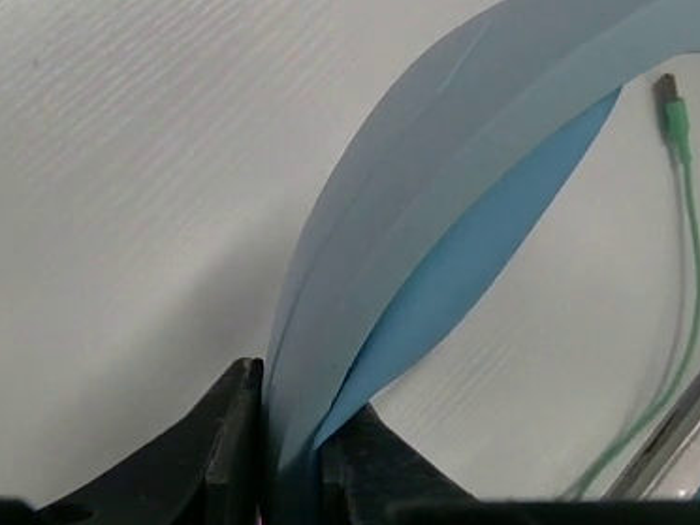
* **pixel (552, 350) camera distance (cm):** 34.0
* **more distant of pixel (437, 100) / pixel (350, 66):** pixel (350, 66)
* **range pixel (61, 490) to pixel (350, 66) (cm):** 18.4
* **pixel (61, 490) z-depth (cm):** 24.4
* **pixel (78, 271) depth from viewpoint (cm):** 24.1
